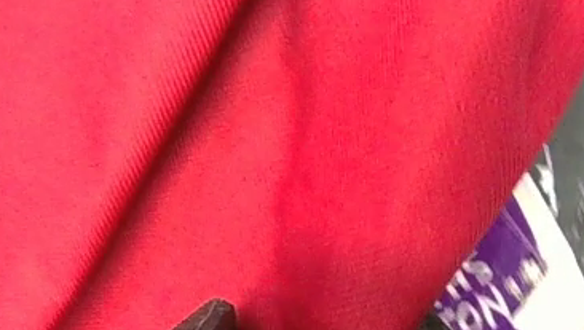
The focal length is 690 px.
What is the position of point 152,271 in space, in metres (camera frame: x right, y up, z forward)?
(-0.038, -0.030, 0.191)

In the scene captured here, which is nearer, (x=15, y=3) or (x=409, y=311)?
(x=409, y=311)

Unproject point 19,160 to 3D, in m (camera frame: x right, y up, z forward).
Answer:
(-0.078, 0.001, 0.206)

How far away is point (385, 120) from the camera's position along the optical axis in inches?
5.72

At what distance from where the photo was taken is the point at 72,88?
19.7cm

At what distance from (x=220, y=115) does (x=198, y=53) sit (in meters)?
0.02

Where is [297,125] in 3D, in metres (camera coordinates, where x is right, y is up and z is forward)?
(0.002, 0.009, 0.165)

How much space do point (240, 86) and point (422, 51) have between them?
53mm

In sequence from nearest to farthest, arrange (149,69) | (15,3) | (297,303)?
(297,303)
(149,69)
(15,3)

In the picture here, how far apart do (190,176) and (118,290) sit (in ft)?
0.13

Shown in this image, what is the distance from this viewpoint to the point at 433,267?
0.470ft

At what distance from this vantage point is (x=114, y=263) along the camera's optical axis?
196mm

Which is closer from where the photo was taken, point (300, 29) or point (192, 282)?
point (300, 29)

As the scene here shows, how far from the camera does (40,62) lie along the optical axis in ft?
0.66

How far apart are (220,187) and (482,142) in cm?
7.1

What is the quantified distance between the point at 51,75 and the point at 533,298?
5.74 inches

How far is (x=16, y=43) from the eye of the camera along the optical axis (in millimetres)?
205

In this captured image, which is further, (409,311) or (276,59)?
(276,59)

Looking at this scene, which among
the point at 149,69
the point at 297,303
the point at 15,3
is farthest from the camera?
the point at 15,3

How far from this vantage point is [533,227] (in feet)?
0.58

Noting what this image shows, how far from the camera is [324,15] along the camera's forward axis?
0.16m

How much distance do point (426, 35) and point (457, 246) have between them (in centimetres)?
4.4

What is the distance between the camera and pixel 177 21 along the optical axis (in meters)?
0.17
